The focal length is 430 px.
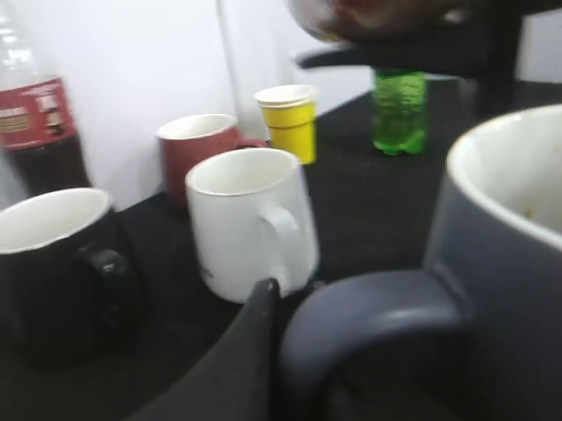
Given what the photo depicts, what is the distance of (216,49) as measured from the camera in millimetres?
541

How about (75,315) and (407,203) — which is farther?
(407,203)

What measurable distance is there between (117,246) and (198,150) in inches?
6.02

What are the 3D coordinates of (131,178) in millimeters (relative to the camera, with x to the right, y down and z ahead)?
(-166, -19, 481)

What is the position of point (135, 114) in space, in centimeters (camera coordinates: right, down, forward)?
(-15.9, -8.9, 47.4)

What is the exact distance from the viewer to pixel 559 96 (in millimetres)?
663

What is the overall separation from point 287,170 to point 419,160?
0.23m

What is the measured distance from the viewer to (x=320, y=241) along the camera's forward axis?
359 mm

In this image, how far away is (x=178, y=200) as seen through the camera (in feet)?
1.44

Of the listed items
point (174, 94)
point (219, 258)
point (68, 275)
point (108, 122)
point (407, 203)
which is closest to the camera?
point (68, 275)

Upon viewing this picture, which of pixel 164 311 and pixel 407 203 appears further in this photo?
pixel 407 203

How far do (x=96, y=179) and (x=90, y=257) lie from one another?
0.22 m

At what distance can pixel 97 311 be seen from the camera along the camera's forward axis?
0.27m

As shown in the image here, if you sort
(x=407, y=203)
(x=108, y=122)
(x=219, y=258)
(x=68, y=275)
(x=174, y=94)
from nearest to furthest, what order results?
1. (x=68, y=275)
2. (x=219, y=258)
3. (x=407, y=203)
4. (x=108, y=122)
5. (x=174, y=94)

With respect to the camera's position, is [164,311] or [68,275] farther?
[164,311]

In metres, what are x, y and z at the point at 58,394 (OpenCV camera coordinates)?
(-0.128, 0.114, 0.251)

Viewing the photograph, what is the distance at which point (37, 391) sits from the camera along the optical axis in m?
0.26

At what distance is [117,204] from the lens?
0.47m

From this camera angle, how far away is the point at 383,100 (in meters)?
0.49

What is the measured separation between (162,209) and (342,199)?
18.9 centimetres

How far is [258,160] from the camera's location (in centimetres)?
32.8

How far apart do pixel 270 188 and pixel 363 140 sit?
0.32m

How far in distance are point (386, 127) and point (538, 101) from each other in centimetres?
31.5
